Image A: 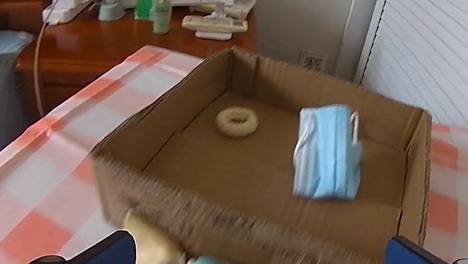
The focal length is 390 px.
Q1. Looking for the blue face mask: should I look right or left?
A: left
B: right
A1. B: right

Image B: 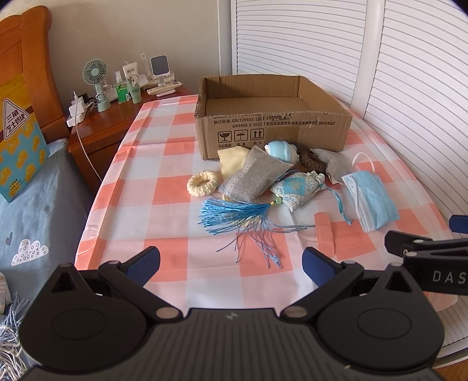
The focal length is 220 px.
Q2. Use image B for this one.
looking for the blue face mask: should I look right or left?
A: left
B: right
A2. B: right

